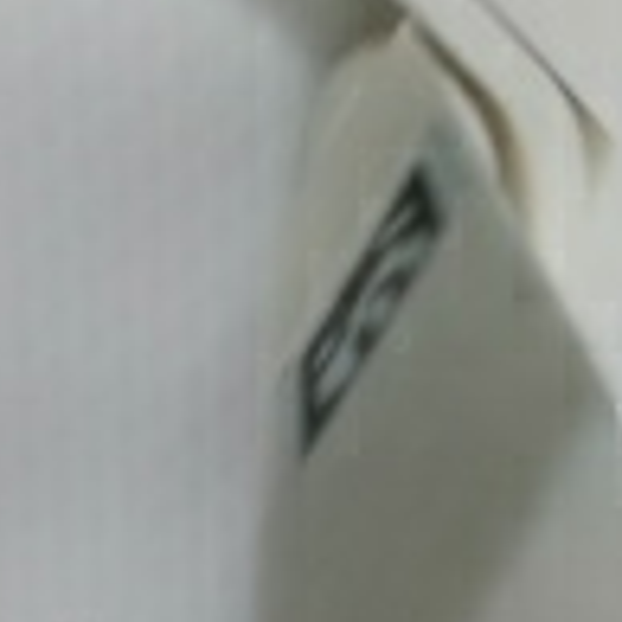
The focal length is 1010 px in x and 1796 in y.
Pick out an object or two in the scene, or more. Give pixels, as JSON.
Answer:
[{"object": "leg", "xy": [420, 272]}]

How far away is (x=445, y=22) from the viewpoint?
0.159 meters

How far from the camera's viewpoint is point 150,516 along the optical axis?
198 mm

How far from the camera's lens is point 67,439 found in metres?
0.195

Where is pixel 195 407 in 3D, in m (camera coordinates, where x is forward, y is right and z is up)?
(0.195, -0.021, -0.010)

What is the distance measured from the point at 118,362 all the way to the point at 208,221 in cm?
2.2

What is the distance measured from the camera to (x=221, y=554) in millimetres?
199

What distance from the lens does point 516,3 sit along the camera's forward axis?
159 mm

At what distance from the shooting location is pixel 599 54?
16.1 cm

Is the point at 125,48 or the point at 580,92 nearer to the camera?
the point at 580,92

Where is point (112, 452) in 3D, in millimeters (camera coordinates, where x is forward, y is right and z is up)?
(196, -36, -14)

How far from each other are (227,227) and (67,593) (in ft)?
0.161

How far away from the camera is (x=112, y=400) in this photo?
0.194 m

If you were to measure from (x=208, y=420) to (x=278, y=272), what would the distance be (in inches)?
0.81

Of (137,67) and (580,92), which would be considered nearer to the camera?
(580,92)

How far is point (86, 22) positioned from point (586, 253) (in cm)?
8.9

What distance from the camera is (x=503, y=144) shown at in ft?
0.538
